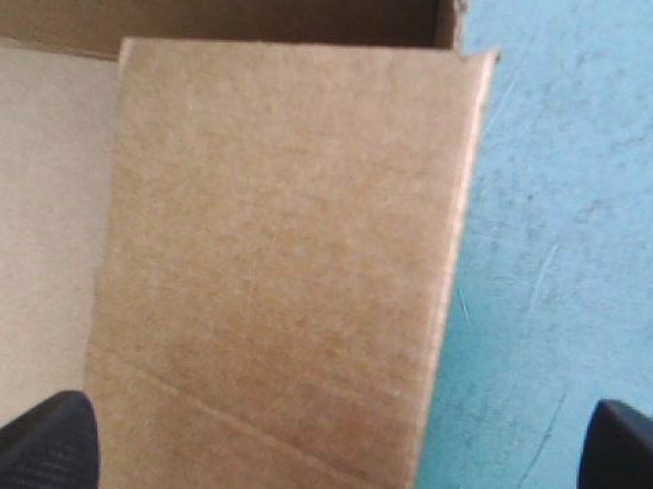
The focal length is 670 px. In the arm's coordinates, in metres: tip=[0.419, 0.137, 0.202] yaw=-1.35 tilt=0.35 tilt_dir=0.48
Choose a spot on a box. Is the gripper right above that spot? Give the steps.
Box: pixel (251, 344)
Spot straight below the gripper: (344, 429)
Offset right in the picture ≈ -0.021 m
Offset up in the picture ≈ 0.015 m
Picture right, in the arm's axes = (cos(yaw), sin(yaw)) = (cos(-1.35), sin(-1.35)) = (0.219, -0.976)
Picture up, in the arm's axes = (-sin(yaw), cos(yaw)) = (0.976, 0.219)
Move = offset right × picture right + offset up × picture up = -0.021 × (0.219, -0.976) + 0.015 × (0.976, 0.219) = (0.010, 0.024) m
Goal = tip + move = (0.419, 0.137) + (0.010, 0.024) = (0.429, 0.161) m
Distance to move = √(0.010² + 0.024²) = 0.026 m
Lined up (within 0.02 m)? 0.026 ≥ 0.02, so no
